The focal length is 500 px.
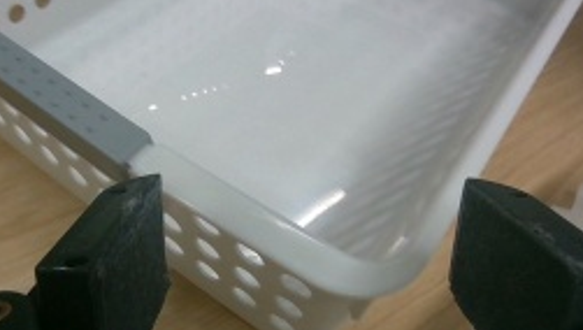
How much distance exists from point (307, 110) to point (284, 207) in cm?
5.8

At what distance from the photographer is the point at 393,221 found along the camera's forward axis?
213 millimetres

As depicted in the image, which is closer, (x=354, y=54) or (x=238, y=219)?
(x=238, y=219)

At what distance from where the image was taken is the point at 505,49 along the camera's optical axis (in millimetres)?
299

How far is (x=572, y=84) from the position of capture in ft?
0.96

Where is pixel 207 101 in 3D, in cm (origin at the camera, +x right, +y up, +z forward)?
(-4.0, 3.0, 23.8)

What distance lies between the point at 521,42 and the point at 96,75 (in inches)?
9.38

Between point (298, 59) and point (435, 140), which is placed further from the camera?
point (298, 59)

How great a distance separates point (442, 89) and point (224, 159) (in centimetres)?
12.5

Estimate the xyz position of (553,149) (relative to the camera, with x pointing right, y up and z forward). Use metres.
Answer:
(0.130, 0.007, 0.257)

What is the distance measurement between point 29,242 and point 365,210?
13.4cm

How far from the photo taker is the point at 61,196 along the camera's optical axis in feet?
0.64

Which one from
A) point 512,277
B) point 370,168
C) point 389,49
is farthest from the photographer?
point 389,49

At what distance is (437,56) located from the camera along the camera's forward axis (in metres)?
0.29

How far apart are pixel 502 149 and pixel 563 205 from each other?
0.04m

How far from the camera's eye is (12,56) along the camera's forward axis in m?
0.13

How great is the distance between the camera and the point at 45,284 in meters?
0.07

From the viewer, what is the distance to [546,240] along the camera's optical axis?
3.05 inches

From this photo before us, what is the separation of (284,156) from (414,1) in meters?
0.15

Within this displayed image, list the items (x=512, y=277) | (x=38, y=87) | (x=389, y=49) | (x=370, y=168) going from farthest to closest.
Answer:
(x=389, y=49) > (x=370, y=168) > (x=38, y=87) > (x=512, y=277)

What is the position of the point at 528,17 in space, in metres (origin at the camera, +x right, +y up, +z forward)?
(0.143, 0.089, 0.319)

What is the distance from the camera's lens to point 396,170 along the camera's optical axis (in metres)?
0.23

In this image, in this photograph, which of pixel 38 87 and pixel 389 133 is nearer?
pixel 38 87
